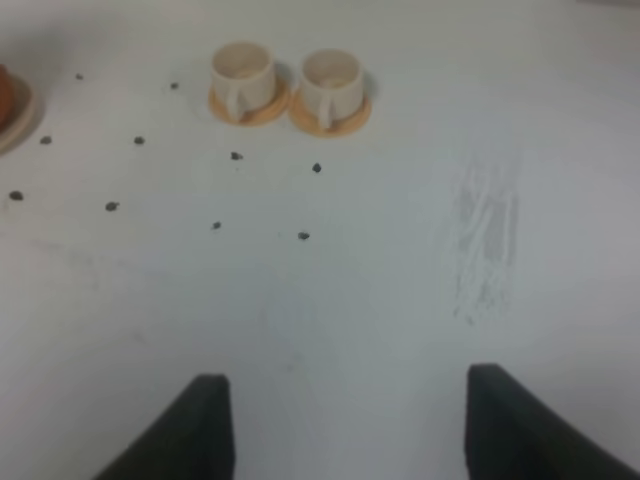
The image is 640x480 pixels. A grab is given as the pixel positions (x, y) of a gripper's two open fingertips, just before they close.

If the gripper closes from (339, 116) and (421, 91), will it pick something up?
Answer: No

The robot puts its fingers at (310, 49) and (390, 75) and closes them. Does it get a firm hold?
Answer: No

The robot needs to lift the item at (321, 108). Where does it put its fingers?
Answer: [[288, 104], [373, 85]]

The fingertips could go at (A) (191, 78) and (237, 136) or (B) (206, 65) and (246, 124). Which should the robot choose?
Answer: B

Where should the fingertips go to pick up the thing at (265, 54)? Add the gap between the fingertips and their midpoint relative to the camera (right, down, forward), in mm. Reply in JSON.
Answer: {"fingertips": [[202, 89], [287, 77]], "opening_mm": 78, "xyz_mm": [-66, -145, 546]}

